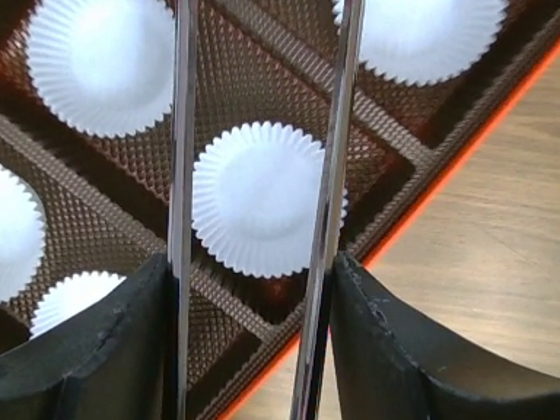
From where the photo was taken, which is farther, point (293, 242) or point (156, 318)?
point (293, 242)

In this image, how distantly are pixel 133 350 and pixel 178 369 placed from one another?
0.041 m

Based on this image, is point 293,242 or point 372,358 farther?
point 293,242

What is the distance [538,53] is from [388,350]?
182 millimetres

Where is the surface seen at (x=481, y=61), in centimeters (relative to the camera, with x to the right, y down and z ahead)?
(8.6, -6.3, 24.4)

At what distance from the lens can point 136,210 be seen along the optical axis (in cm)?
25.5

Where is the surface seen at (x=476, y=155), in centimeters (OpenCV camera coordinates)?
(9.7, -2.7, 28.6)

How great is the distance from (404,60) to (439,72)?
1.6cm

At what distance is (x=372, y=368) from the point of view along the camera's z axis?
3.72 inches

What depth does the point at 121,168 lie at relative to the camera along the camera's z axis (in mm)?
275

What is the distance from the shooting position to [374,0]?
0.782 feet

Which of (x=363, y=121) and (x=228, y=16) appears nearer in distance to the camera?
(x=363, y=121)

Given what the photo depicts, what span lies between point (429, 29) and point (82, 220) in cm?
18.0

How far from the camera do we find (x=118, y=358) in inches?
3.50

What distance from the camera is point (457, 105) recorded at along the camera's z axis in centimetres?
24.2

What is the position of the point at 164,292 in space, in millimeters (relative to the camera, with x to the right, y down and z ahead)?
(-26, 18, 128)

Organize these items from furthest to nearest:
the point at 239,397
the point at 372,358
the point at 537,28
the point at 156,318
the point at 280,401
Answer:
1. the point at 280,401
2. the point at 239,397
3. the point at 537,28
4. the point at 156,318
5. the point at 372,358

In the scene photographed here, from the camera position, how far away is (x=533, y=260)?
0.297m

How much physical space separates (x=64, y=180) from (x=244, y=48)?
0.101 meters

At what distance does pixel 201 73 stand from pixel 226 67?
0.039ft

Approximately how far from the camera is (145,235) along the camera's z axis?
0.825 ft

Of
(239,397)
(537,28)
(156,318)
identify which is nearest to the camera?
(156,318)

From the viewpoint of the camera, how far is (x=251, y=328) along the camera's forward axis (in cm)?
25.6
